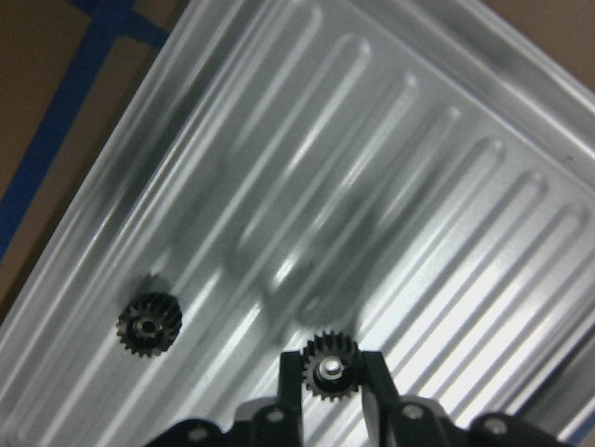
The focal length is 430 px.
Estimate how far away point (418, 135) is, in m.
0.155
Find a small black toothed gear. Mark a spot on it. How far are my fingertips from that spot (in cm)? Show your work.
Where the fingertips would meet: pixel (331, 379), depth ≈ 16.0 cm
Small black toothed gear: pixel (150, 323), depth ≈ 15.9 cm
Ahead = object depth - fingertip depth = 15.9 - 16.0 = -0.1 cm
Right of the fingertips ≈ -6.7 cm
Down from the fingertips ≈ -2.1 cm
Distance = √(ahead² + right² + down²) = √((-0.1)² + (-6.7)² + (-2.1)²) = 7.0 cm
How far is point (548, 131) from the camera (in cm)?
15.4
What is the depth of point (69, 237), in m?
0.162
